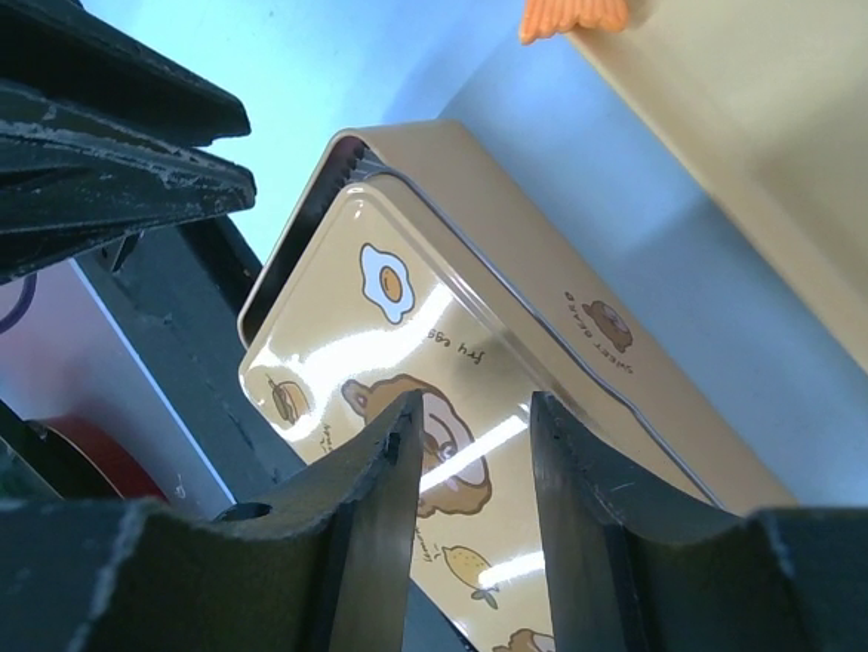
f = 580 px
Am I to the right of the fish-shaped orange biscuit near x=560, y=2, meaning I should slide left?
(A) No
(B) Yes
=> A
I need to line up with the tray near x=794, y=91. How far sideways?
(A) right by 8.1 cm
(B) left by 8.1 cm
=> A
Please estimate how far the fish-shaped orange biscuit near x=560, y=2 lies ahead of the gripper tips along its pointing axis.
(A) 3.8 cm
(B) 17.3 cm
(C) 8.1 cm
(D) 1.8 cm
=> C
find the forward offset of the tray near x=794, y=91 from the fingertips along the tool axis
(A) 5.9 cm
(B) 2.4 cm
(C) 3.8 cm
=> A
